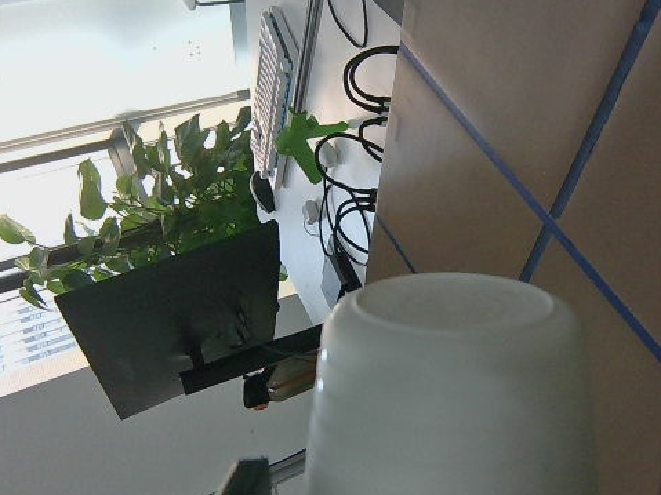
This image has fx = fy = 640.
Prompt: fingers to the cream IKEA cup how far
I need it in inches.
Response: The cream IKEA cup is 0.7 inches away.

